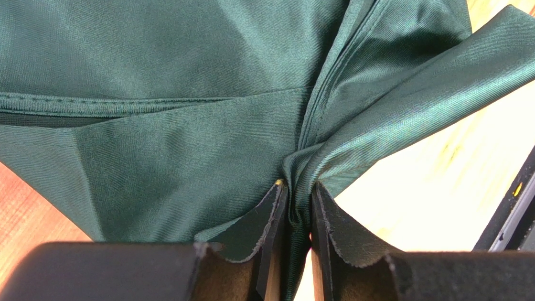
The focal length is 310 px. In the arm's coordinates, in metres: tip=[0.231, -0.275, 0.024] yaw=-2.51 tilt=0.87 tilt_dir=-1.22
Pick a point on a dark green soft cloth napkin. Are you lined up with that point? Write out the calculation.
Dark green soft cloth napkin: at (191, 86)
Where the gripper would land if lowered straight down: (299, 189)
Error right in the picture ≈ -0.049 m
Error up in the picture ≈ 0.048 m
Picture right, in the arm's axes = (cos(yaw), sin(yaw)) = (cos(-2.51), sin(-2.51)) = (-0.807, -0.590)
Picture up, in the arm's axes = (-sin(yaw), cos(yaw)) = (0.590, -0.807)
Move = error right × picture right + error up × picture up = -0.049 × (-0.807, -0.590) + 0.048 × (0.590, -0.807) = (0.068, -0.010) m
Target = tip + move = (0.231, -0.275) + (0.068, -0.010) = (0.299, -0.285) m
Distance to move = √(0.068² + (-0.010)²) = 0.069 m
Lined up (within 0.02 m)? 0.069 ≥ 0.02, so no
